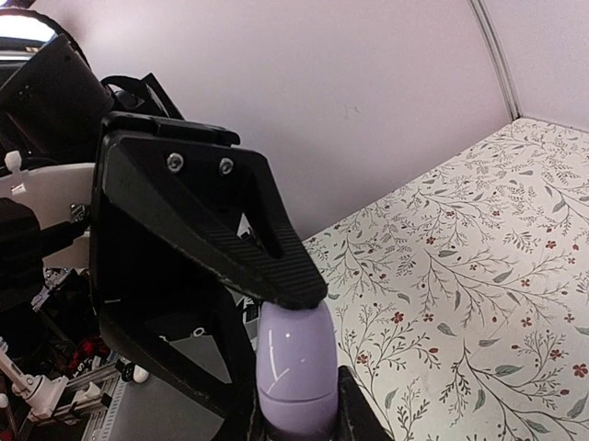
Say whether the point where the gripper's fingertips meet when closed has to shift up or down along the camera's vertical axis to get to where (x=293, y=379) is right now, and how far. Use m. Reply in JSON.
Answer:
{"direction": "up", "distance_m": 0.017}

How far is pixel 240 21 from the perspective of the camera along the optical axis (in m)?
0.59

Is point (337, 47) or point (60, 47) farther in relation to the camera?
point (337, 47)

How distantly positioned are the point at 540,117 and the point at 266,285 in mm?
885

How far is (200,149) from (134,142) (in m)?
0.03

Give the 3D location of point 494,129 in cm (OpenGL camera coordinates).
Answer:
(55.9, 25.3, -73.5)

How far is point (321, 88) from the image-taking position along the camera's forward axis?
2.184ft

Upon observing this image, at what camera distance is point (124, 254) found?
0.11 meters

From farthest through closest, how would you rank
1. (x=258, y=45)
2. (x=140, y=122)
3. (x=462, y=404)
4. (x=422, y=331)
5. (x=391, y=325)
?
1. (x=258, y=45)
2. (x=391, y=325)
3. (x=422, y=331)
4. (x=462, y=404)
5. (x=140, y=122)

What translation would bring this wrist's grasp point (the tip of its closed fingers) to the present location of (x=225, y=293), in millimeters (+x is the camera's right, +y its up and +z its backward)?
(-35, 16, -53)

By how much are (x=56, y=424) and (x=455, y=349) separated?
0.95 m

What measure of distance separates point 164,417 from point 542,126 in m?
1.02

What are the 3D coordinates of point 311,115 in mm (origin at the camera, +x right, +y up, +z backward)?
(37, 236, -688)

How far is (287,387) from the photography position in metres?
0.06

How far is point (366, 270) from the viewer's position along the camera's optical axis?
0.53m

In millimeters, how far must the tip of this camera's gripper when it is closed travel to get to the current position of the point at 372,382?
303

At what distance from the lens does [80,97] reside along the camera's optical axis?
0.13 metres

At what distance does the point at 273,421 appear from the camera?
6.4 centimetres

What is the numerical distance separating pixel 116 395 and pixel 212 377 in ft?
2.31

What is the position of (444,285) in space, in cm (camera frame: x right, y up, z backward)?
(21.3, -9.4, -40.7)

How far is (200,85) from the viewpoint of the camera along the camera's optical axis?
636 millimetres

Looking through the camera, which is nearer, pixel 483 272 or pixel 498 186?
pixel 483 272

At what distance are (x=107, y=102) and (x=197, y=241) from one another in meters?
0.13

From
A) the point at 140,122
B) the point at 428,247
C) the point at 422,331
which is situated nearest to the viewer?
the point at 140,122

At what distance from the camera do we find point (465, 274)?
40.0cm

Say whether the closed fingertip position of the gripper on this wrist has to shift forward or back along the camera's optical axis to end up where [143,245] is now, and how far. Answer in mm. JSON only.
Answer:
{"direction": "forward", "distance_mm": 24}

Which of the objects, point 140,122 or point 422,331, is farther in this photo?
point 422,331
